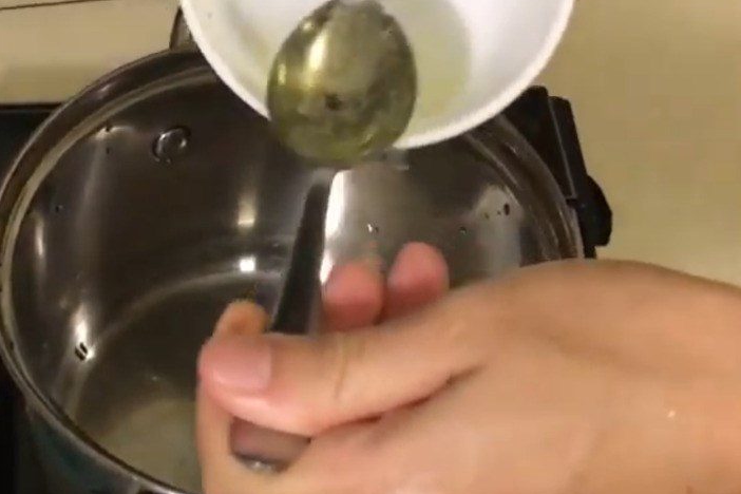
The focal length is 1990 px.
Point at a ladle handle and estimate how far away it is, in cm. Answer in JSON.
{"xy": [301, 290], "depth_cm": 62.9}
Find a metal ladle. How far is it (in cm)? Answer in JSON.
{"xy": [335, 131], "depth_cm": 64.0}
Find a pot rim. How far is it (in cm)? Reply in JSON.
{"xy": [99, 113], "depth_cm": 69.4}
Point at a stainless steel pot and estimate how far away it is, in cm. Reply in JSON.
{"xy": [165, 283], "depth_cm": 77.2}
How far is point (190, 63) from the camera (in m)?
0.700
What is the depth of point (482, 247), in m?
0.716
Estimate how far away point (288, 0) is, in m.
0.654
